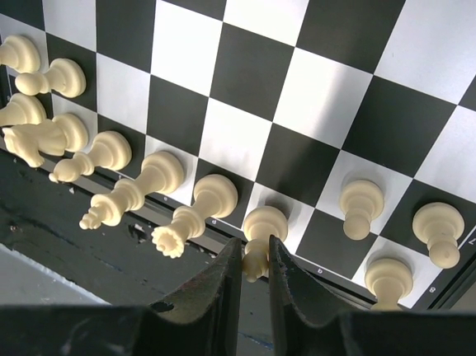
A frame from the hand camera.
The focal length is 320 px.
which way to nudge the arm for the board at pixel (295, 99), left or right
right

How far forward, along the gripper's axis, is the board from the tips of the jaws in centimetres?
5.1

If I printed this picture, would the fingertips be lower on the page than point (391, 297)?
no

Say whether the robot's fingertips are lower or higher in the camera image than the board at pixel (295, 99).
lower

